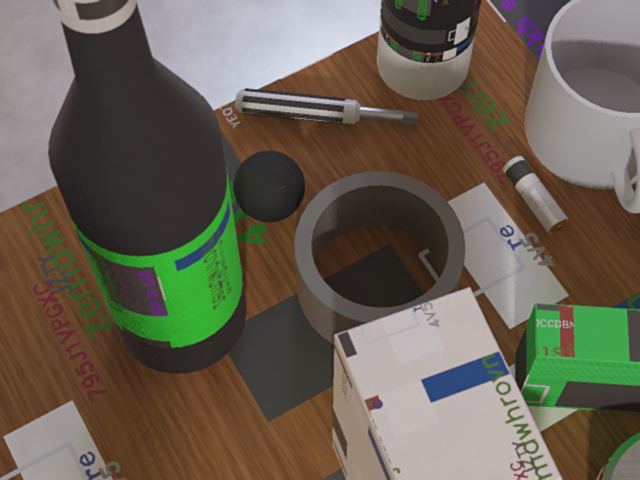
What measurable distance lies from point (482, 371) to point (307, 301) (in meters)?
0.178

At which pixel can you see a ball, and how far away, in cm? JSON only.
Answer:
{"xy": [269, 186], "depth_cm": 66.8}

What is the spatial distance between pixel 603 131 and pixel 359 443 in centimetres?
24.4

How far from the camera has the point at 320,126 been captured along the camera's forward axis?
2.409 feet

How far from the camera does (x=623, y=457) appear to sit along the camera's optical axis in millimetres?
600

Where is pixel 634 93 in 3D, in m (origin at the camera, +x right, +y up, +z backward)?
(0.200, 0.093, -0.740)

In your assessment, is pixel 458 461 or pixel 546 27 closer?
pixel 458 461

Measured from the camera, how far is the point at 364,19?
1765mm

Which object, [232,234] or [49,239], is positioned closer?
[232,234]

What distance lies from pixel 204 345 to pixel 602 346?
0.211 metres

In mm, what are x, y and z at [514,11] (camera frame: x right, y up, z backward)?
(130, 152, -775)

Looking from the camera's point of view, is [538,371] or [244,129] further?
[244,129]

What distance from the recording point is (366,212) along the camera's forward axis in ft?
2.255

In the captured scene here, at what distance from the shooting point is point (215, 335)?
631mm

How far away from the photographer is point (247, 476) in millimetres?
632

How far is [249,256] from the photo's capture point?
69.3 cm

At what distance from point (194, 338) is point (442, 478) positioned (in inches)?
7.67

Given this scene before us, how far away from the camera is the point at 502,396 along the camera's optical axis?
1.591 ft
